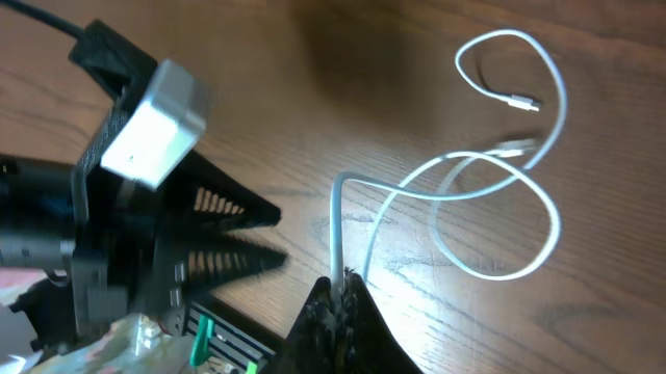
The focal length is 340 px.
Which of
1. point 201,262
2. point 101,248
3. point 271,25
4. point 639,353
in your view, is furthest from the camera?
point 271,25

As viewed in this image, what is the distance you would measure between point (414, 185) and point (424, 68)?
110 mm

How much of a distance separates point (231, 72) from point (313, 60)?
0.361ft

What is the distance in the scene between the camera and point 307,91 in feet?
1.191

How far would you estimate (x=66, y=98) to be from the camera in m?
0.548

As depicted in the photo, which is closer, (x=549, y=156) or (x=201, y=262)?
(x=201, y=262)

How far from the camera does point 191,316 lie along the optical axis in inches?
18.56

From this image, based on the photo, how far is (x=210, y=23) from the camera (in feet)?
1.324

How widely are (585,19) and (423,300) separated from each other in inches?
10.98

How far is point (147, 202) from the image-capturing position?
17.7cm

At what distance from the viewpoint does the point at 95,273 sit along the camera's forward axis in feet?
0.511

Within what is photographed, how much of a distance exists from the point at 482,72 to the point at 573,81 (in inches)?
2.69

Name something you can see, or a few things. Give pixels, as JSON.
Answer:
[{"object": "white cable", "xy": [335, 229]}]

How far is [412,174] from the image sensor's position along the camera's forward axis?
329mm

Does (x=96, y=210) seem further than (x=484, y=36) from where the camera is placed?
No

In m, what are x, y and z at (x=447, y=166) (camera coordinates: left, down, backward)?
(-0.110, -0.017, -0.314)

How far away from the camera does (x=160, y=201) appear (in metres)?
0.181

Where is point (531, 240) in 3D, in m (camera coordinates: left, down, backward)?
(-0.176, 0.048, -0.294)
